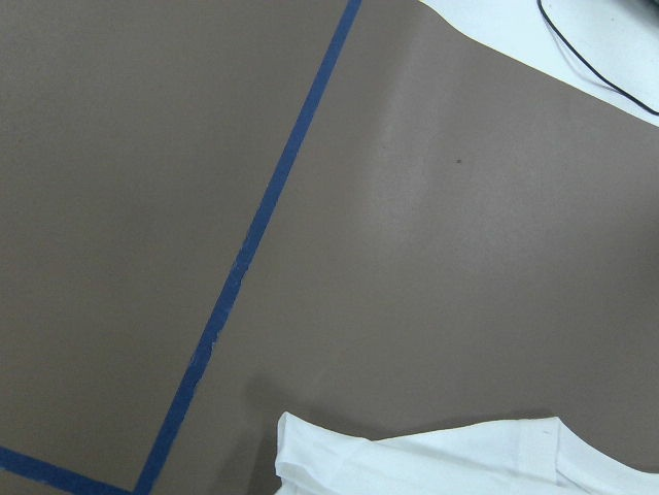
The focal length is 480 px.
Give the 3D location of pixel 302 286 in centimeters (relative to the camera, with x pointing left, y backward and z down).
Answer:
(1.8, -31.5, 2.4)

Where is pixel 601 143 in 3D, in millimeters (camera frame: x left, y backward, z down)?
(-230, -405, -90)

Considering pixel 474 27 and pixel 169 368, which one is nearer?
pixel 169 368

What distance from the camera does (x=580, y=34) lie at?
1.915 feet

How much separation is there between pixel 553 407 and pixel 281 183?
24.3cm

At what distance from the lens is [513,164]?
0.379m

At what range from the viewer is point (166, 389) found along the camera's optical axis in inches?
11.04

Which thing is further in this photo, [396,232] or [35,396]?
[396,232]

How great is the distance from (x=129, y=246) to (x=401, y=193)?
189 millimetres

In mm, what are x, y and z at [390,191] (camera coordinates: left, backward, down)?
(-44, -349, -43)

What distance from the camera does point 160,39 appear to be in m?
0.343

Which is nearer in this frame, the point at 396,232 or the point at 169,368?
the point at 169,368

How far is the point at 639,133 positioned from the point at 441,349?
275 millimetres

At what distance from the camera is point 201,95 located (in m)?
0.338

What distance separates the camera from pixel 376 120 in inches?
14.30

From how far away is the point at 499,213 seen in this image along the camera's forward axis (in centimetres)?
36.3

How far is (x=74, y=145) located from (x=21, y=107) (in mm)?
43

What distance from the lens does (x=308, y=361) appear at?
0.992 feet

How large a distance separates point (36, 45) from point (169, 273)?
183mm

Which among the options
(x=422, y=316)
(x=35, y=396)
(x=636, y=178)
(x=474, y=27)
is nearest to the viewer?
(x=35, y=396)

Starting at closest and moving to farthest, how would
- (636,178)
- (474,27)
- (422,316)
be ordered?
(422,316), (636,178), (474,27)

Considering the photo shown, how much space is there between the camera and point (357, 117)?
1.182ft

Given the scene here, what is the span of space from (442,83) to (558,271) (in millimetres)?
173
